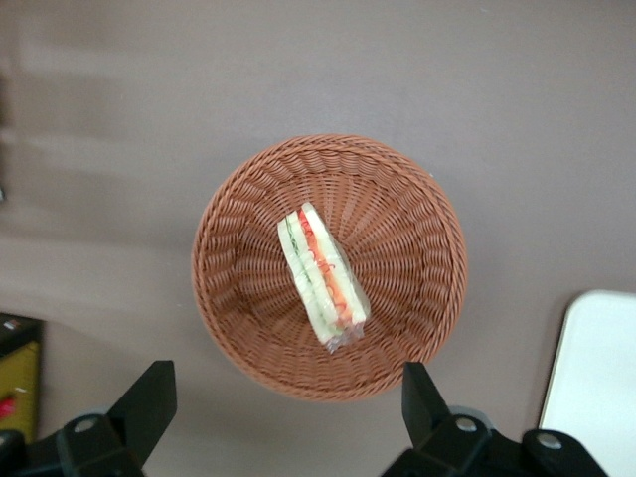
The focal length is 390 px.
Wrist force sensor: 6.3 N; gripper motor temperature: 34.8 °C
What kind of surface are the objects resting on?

A plain, smooth grey surface.

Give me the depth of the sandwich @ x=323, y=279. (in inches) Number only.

14.3

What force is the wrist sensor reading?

The wrist force sensor reads 6.3 N.

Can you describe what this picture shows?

Seen from above, a wrapped sandwich lies in a woven basket, with black gripper fingers at the bottom and parts of a white object and a black and yellow object at the edges.

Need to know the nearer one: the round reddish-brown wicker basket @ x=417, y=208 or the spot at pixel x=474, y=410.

round reddish-brown wicker basket @ x=417, y=208

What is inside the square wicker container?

The wicker container is round, not square, and it holds a wrapped sandwich.

